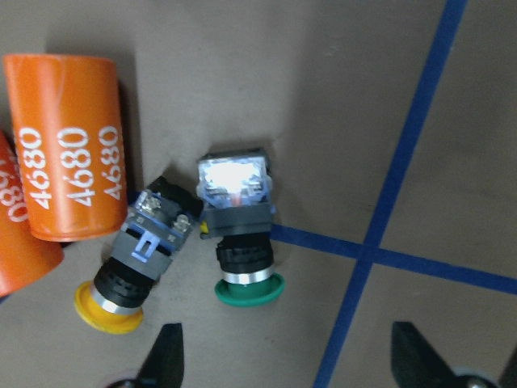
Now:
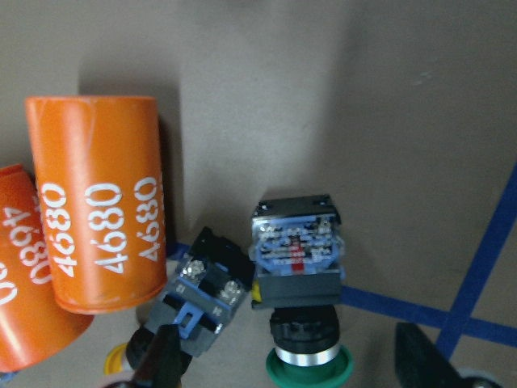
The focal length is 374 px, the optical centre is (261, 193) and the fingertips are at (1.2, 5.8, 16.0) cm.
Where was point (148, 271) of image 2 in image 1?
[112, 207]
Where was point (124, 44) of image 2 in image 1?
[86, 15]
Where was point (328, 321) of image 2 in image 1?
[263, 247]
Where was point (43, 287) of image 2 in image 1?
[19, 224]
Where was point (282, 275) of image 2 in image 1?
[224, 208]
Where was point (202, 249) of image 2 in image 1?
[157, 189]
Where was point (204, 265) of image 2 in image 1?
[160, 201]
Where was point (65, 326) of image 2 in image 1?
[39, 259]
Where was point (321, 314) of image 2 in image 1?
[257, 241]
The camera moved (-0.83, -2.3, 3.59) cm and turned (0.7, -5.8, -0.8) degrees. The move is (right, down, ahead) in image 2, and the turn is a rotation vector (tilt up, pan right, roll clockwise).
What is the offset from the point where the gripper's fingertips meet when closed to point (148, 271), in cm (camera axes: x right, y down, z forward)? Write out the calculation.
In image 1: (112, 207)
Lens distortion: small
Without the rotation = (112, 207) rotated by (-0.7, 5.8, 0.8) degrees = (154, 209)
Disparity in y = 209 − 271 = -62 px
Pixels from centre = 209 − 193 = 16 px
Depth = (focal length × move down − pixels from centre × move ahead) ÷ disparity = (374 × (-2.3) − 16 × 3.59) ÷ (-62) = (-860.2 − 57.44) ÷ (-62) = -917.64 ÷ (-62) = 14.8 cm
Right of the camera = (x − centre x) × depth ÷ focal length = (148 − 261) × 14.8 ÷ 374 = -4.5 cm
Down from the camera = (y − centre y) × depth ÷ focal length = (271 − 193) × 14.8 ÷ 374 = 3.1 cm
From the fingertips = (right, down, depth) − fingertips = (-4.5, 3.1, 14.8) − (1.2, 5.8, 16.0) = (-5.7, -2.7, -1.2) cm
Would closing now pinch that exact spot? no
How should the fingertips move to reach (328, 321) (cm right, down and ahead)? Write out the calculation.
In image 1: (263, 247)
Lens distortion: small
Without the rotation = (263, 247) rotated by (-0.7, 5.8, 0.8) degrees = (300, 252)
Disparity in y = 252 − 321 = -69 px
Pixels from centre = 252 − 193 = 59 px
Depth = (focal length × move down − pixels from centre × move ahead) ÷ disparity = (374 × (-2.3) − 59 × 3.59) ÷ (-69) = (-860.2 − 211.81) ÷ (-69) = -1072.01 ÷ (-69) = 15.5 cm
Right of the camera = (x − centre x) × depth ÷ focal length = (328 − 261) × 15.5 ÷ 374 = 2.8 cm
Down from the camera = (y − centre y) × depth ÷ focal length = (321 − 193) × 15.5 ÷ 374 = 5.3 cm
From the fingertips = (right, down, depth) − fingertips = (2.8, 5.3, 15.5) − (1.2, 5.8, 16.0) = (1.6, -0.5, -0.5) cm
Would closing now pinch that exact spot? yes
